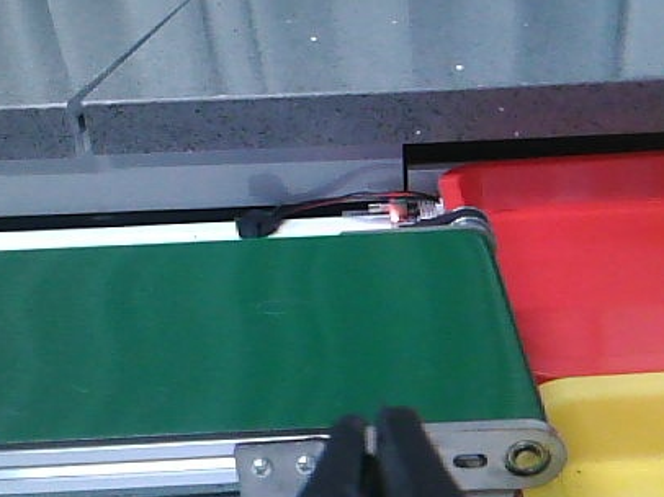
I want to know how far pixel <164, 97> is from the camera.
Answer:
55.7 cm.
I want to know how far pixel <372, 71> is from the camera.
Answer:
58.8 cm.
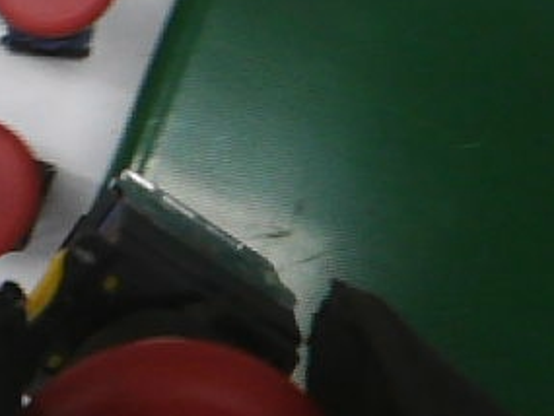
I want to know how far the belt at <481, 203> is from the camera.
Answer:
27.0 cm.
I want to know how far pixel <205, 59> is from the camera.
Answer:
25.3 cm.
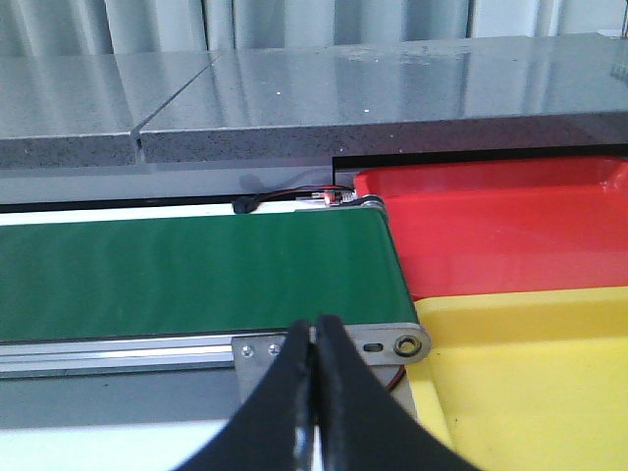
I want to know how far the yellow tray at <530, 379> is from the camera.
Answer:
32.6 cm.
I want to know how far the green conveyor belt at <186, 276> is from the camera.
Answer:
33.5 cm.
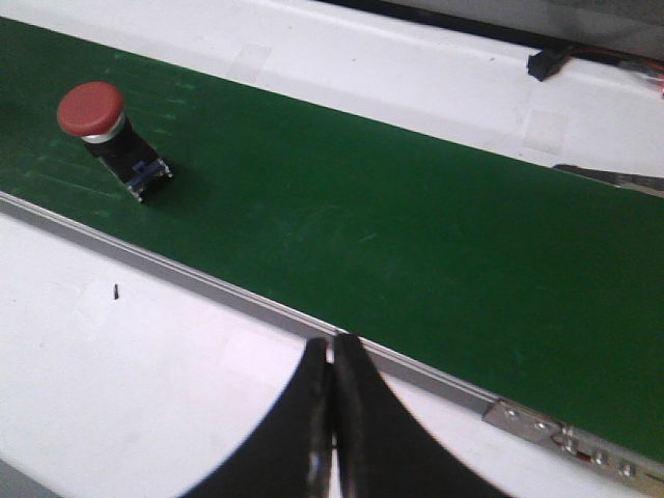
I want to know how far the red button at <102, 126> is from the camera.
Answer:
29.2 cm.
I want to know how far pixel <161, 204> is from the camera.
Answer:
34.8 cm.
